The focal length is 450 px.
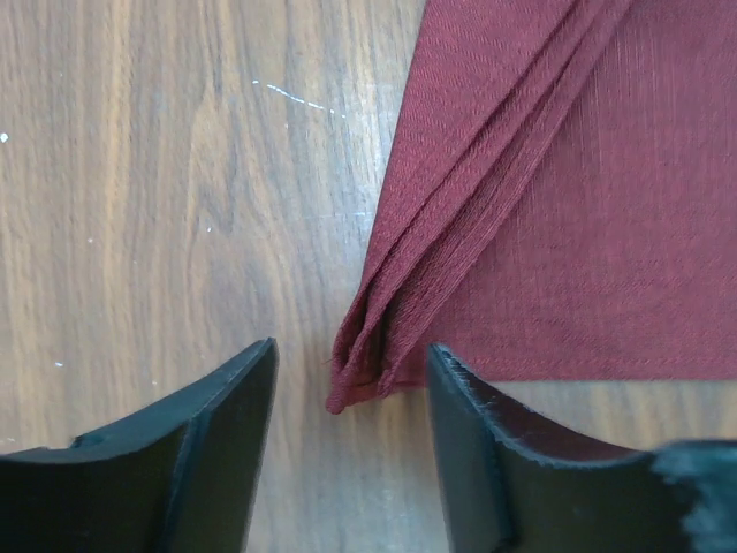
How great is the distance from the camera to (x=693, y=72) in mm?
164

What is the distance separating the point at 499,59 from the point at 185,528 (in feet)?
0.591

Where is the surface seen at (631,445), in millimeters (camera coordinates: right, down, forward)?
(95, 61, 164)

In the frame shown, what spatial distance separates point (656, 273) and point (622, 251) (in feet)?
0.047

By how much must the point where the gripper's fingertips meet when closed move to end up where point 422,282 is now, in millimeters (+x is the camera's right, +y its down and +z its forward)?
(26, -23, 25)

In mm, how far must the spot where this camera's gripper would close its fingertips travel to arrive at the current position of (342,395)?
34

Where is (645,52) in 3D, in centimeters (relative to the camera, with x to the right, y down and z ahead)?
(10.1, -8.5, 16.5)

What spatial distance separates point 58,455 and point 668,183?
193 millimetres

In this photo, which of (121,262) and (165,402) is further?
(121,262)

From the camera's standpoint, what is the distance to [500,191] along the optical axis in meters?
0.172

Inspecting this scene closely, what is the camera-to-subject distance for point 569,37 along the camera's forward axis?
168mm

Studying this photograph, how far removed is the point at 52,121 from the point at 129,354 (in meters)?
0.115

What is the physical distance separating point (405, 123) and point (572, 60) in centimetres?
6.7

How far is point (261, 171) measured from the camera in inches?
7.49

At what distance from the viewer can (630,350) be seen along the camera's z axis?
0.536ft

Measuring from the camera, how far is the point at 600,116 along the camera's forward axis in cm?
16.8

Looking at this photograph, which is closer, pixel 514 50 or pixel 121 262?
pixel 514 50

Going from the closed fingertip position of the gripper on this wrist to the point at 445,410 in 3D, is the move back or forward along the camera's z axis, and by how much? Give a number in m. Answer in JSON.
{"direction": "back", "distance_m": 0.024}

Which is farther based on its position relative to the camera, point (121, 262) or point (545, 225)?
point (121, 262)

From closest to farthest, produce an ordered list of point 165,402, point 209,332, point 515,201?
point 165,402
point 515,201
point 209,332

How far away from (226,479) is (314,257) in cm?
10.0

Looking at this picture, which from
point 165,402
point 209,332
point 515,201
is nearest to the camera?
point 165,402

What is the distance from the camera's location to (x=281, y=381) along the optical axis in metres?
0.186

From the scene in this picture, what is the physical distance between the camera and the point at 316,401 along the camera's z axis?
0.183 m

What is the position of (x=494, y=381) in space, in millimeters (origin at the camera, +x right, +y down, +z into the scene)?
(45, 39, 172)

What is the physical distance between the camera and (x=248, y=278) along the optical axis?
0.622 ft

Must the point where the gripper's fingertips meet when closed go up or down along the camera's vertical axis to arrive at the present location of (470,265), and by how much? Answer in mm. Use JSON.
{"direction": "up", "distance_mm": 30}
